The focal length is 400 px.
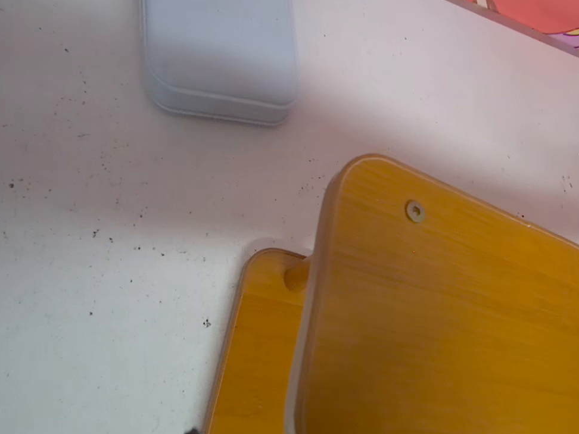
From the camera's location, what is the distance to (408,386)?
0.107 meters

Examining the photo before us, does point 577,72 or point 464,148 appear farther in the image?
point 577,72

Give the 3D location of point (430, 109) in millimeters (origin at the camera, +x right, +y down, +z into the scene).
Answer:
(130, -93, 352)

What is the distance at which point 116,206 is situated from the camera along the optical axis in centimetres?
25.0

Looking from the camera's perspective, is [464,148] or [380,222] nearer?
[380,222]

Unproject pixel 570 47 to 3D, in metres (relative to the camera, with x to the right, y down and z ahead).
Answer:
(0.404, -0.233, 0.505)

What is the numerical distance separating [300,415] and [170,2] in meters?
0.238

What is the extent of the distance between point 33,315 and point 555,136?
48.0cm

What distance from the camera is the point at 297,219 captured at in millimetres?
279

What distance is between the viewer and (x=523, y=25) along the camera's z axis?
0.466 meters

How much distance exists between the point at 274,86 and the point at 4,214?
5.89 inches

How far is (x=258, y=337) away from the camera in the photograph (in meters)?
0.245

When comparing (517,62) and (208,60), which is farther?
(517,62)

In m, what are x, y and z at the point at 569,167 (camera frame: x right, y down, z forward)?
(0.324, -0.056, 0.402)

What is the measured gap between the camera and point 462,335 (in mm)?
118

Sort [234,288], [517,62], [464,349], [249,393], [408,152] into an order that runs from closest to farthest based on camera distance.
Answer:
[464,349] → [249,393] → [234,288] → [408,152] → [517,62]

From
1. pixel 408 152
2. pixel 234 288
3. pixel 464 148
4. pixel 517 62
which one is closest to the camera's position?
pixel 234 288

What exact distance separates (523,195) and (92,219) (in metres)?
0.355

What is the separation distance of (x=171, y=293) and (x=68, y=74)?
4.97 inches

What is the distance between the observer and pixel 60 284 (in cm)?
23.2

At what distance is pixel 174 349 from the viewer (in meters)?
0.236

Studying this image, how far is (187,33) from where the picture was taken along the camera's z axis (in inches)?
10.22

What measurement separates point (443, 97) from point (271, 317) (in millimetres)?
252
